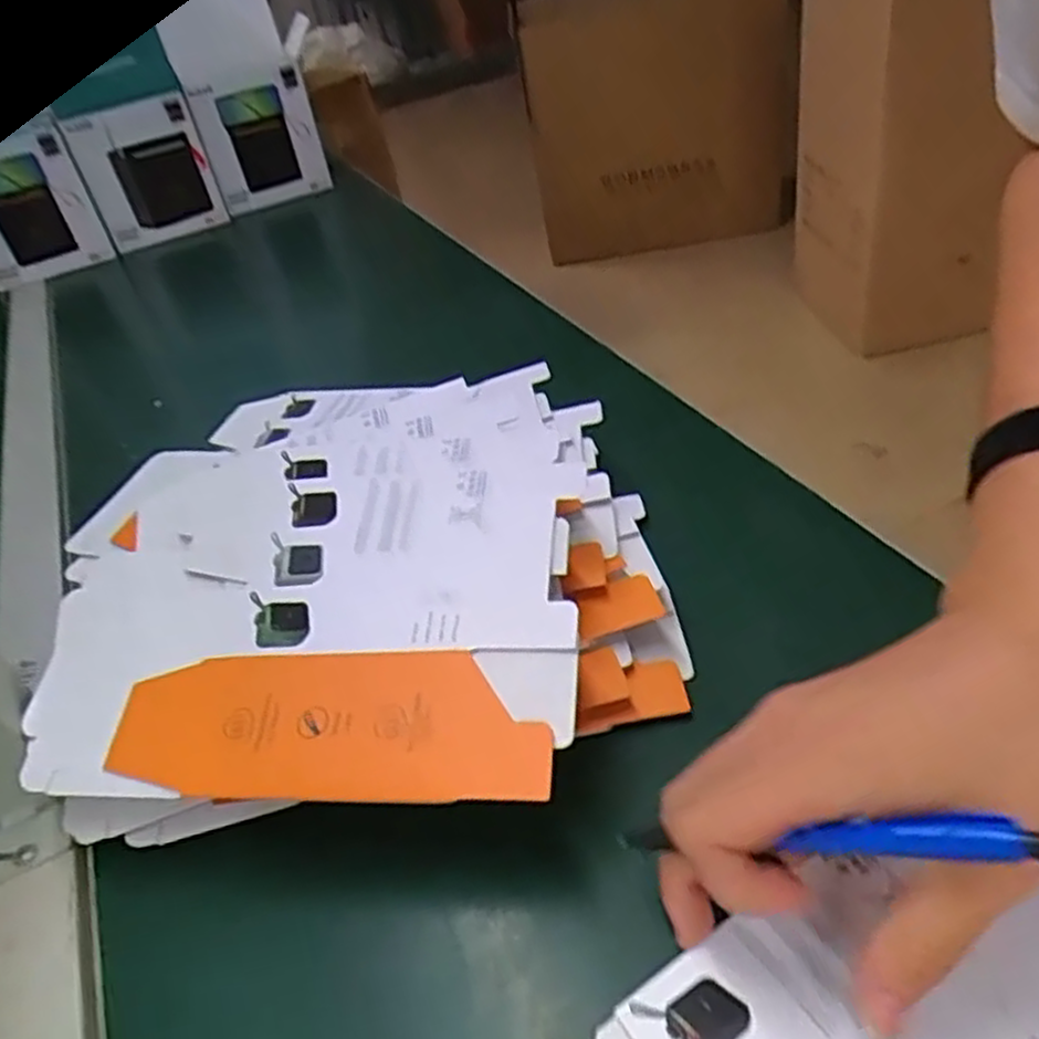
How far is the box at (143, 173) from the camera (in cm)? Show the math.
Edge pixels: (120, 105), (172, 240)
Real span ≈ 16.4 cm
Apparent span = sqrt((172 - 120)^2 + (240 - 105)^2) = 145 px
Focal length ≈ 850 px
Distance from the camera = focal length * real span / apparent span = 850 * 16.4 / 145 = 96.1 cm
